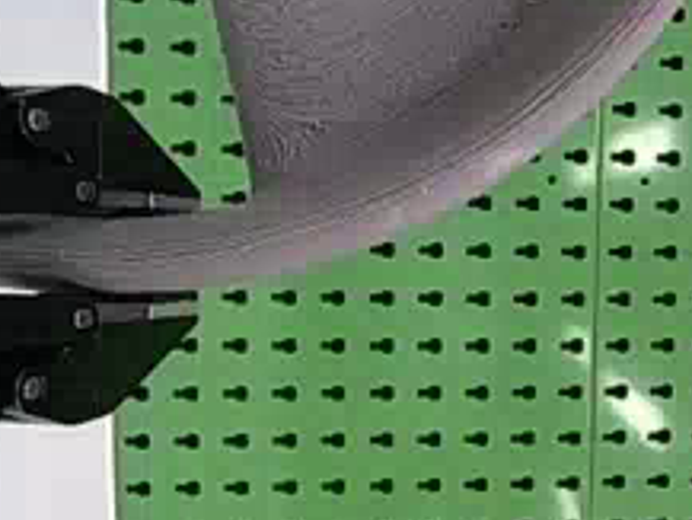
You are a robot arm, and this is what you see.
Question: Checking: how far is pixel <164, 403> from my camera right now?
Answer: approx. 0.754 metres

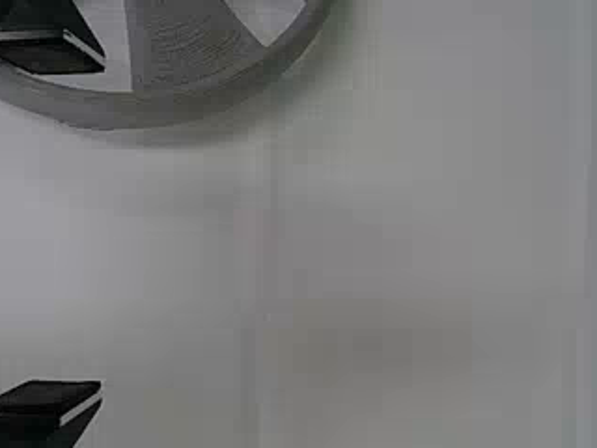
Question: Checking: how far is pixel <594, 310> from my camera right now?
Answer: approx. 0.349 metres

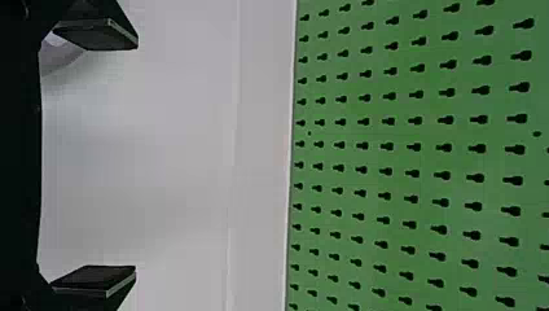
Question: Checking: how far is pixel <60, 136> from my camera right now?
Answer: approx. 0.305 metres

